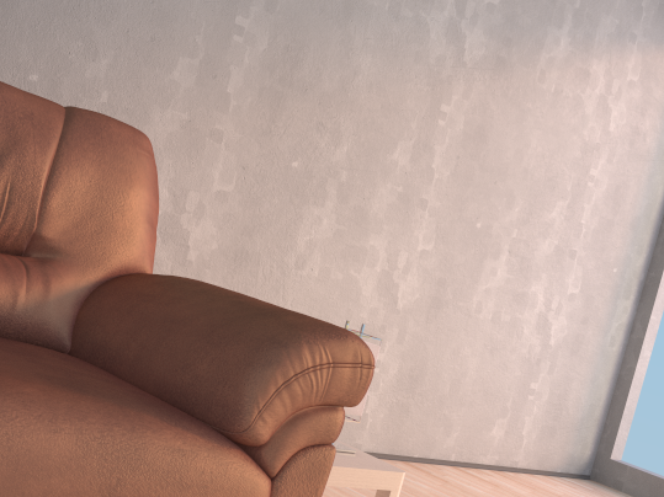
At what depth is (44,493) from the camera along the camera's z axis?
64.3 inches

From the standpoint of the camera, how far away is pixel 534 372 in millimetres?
5152

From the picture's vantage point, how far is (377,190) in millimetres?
4334

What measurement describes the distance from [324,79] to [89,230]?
6.04ft

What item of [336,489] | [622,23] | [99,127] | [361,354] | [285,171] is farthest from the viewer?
[622,23]

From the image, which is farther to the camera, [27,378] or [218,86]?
[218,86]

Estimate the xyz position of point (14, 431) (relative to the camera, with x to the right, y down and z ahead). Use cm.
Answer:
(-47, 27, 160)

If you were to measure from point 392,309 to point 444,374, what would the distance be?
1.54ft

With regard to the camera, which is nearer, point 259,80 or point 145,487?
point 145,487

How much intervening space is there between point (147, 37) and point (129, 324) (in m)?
1.61

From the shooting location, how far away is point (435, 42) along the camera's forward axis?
4398 millimetres

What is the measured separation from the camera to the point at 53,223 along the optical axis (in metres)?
2.35

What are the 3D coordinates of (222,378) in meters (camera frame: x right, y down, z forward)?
(-0.20, 0.23, 1.94)

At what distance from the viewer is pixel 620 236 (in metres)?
5.40

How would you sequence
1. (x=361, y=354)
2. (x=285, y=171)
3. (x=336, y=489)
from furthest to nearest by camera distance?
(x=285, y=171)
(x=336, y=489)
(x=361, y=354)

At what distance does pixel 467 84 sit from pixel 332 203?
831 millimetres

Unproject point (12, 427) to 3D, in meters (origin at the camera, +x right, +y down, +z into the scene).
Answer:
(-0.47, 0.27, 1.61)

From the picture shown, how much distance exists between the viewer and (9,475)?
5.23ft

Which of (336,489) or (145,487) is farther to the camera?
(336,489)

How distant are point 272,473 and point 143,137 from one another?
1.02 m

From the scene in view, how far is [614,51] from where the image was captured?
202 inches

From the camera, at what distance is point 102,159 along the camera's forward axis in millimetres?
2461

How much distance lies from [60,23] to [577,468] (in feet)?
11.4
